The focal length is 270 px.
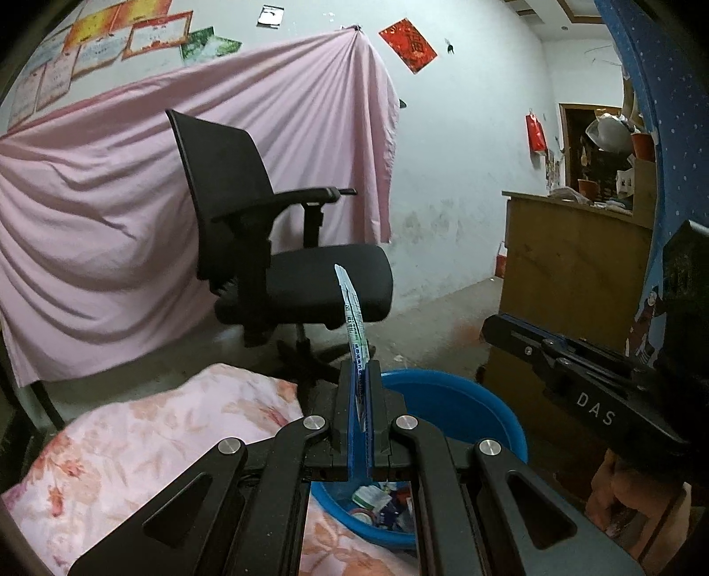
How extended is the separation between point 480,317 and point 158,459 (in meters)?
1.57

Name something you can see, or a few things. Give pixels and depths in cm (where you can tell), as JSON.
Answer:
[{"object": "thin white-and-green wrapper", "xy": [352, 317], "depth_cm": 12.3}, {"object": "blue basin", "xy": [469, 407], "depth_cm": 34.0}, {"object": "hanging pink sheet", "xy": [88, 212]}, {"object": "wooden cabinet", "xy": [571, 266], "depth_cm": 48.3}, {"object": "floral pink cloth", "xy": [146, 434], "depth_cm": 19.7}, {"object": "black office chair", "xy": [283, 266], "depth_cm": 73.7}]

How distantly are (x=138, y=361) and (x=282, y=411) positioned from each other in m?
0.95

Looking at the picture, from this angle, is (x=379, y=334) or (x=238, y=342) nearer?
(x=238, y=342)

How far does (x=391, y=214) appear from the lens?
4.226 ft

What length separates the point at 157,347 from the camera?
0.81m

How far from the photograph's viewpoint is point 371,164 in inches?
39.40

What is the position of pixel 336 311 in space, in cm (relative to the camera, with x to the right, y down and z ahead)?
(-3.8, 2.5, 52.2)

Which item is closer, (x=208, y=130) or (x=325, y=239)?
(x=208, y=130)

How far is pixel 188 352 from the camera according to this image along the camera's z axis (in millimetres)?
947

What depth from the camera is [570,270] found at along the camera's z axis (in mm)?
489

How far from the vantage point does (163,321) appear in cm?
80.3

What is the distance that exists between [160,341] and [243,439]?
2.816 feet

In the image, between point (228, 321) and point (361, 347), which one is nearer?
point (361, 347)

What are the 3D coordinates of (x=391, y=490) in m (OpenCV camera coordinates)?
(0.067, 0.362, 0.420)

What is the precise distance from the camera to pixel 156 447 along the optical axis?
0.617 ft

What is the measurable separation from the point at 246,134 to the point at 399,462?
3.354 feet

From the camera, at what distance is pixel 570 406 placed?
0.245ft
